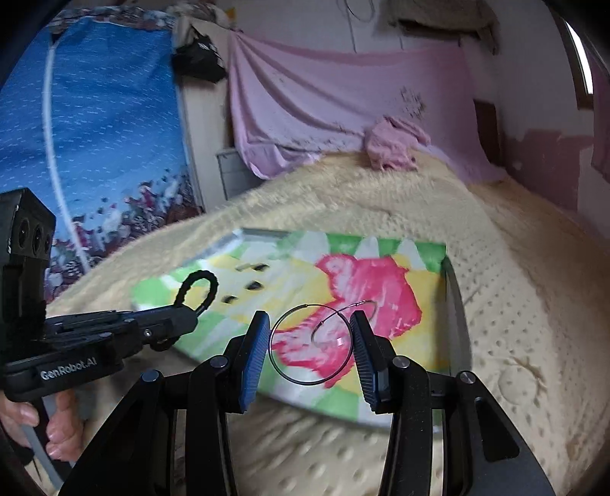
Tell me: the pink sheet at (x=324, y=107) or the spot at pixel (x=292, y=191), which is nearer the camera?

The spot at pixel (x=292, y=191) is nearer the lens.

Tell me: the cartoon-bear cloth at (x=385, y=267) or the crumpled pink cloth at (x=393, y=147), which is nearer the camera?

The cartoon-bear cloth is nearer the lens.

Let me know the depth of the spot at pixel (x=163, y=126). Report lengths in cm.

Close to 84.9 centimetres.

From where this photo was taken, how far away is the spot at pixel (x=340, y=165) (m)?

The spot at pixel (x=340, y=165) sits about 1.060 metres away.

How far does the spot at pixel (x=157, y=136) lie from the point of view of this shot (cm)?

Approximately 82.9 centimetres.

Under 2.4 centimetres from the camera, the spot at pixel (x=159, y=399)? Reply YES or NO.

NO

